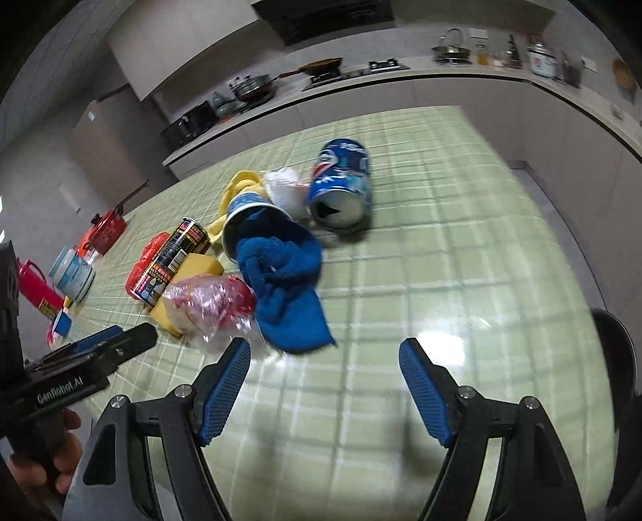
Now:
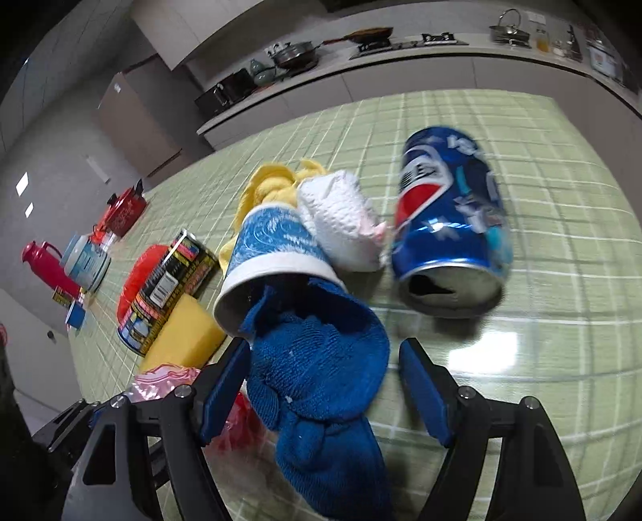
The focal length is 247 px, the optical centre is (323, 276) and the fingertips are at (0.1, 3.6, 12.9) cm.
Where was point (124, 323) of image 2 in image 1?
[143, 287]
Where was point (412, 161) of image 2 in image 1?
[321, 158]
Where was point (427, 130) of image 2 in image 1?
[333, 141]
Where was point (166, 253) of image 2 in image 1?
[175, 233]
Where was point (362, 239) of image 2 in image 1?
[297, 187]
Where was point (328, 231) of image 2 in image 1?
[280, 188]
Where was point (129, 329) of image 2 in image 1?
[149, 291]
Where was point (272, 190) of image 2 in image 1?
[245, 187]
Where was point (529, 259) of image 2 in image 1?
[397, 202]
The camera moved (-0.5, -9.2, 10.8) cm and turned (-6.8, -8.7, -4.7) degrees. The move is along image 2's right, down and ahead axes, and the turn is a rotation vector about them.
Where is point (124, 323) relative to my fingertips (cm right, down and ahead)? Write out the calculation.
In image 1: (143, 287)
Lens distortion: too large to triangulate
Depth by eye ~ 17.9 cm
Right of the camera ~ -19.3 cm
Down from the camera ~ 4.6 cm
From the fingertips = (right, down, depth) - fingertips = (-19.3, 4.6, 17.9) - (0.1, 3.6, 12.9) = (-19.4, 1.0, 5.0) cm
Is that point where the fingertips would close? no
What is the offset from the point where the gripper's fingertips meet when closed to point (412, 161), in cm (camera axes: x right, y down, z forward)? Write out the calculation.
In image 1: (321, 158)
Lens distortion: too large to triangulate
Depth by eye ~ 11.9 cm
Right of the camera ~ 4.9 cm
Down from the camera ~ -6.3 cm
From the fingertips = (right, down, depth) - fingertips = (4.9, -6.3, 11.9) - (0.1, 3.6, 12.9) = (4.8, -9.9, -1.0) cm
Is that point where the fingertips would close? no
